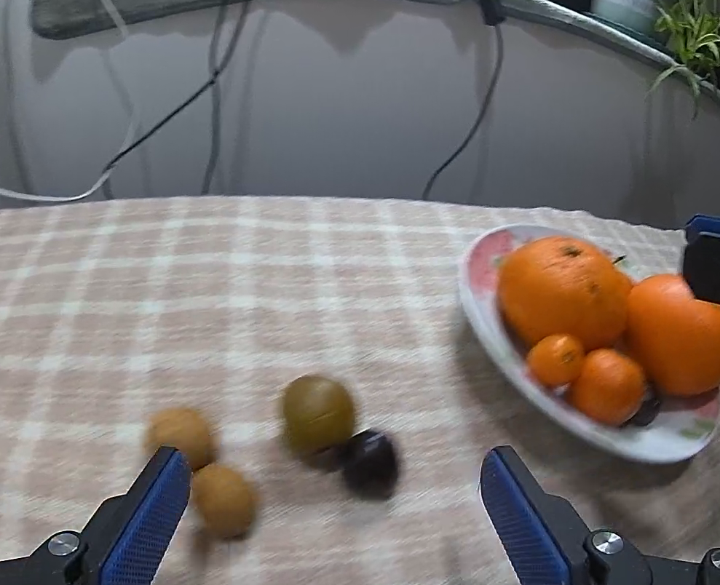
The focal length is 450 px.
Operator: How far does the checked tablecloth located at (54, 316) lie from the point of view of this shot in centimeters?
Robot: 20.2 cm
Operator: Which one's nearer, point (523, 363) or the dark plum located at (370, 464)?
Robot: The dark plum located at (370, 464)
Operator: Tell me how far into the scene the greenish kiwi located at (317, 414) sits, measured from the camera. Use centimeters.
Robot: 16.0 cm
